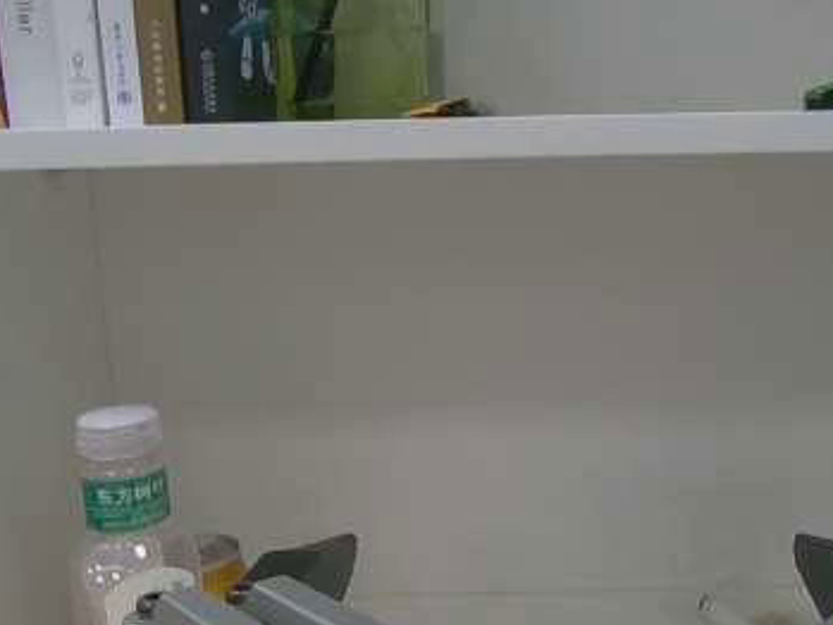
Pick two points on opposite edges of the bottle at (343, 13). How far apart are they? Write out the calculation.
Real span ~ 8.9 cm
Opposite edges: (277, 16), (437, 11)
Apparent span = sqrt((437 - 277)**2 + (16 - 11)**2) = 160 px
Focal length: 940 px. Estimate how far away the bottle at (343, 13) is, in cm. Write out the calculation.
Depth = focal length * real span / apparent span = 940 * 8.9 / 160 = 52.3 cm
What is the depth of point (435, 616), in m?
0.684
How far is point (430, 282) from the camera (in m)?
0.671
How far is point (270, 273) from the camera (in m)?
0.669
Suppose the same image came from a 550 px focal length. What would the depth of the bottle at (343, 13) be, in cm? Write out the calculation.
Depth = focal length * real span / apparent span = 550 * 8.9 / 160 = 30.6 cm
